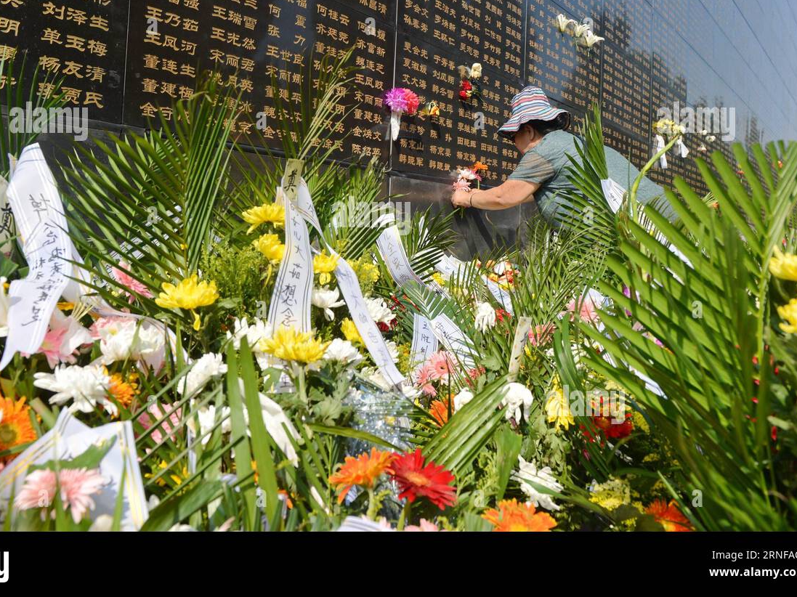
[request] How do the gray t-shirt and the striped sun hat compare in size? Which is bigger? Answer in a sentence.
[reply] The gray t-shirt is physically larger.
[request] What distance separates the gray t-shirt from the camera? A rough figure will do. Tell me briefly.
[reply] Around 12 ft.
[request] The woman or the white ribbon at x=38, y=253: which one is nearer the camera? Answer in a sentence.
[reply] The white ribbon sits closer.
